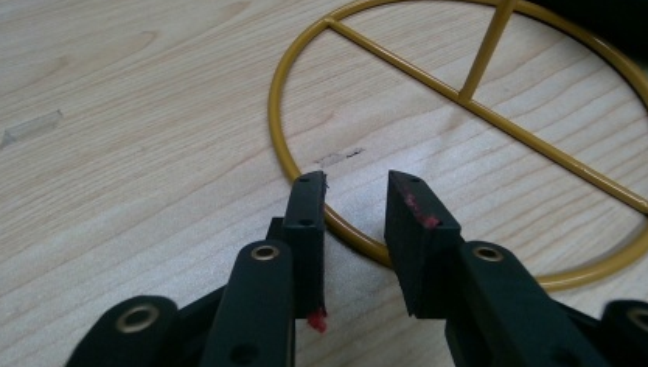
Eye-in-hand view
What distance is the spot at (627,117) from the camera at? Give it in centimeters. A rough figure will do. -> approx. 14 cm
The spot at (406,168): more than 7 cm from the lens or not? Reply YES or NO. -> YES
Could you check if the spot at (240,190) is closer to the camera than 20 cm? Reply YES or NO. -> YES
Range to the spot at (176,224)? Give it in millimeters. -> approx. 115 mm
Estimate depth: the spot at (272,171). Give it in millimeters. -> approx. 126 mm
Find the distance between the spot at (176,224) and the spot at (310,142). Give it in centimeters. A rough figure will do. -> approx. 6 cm
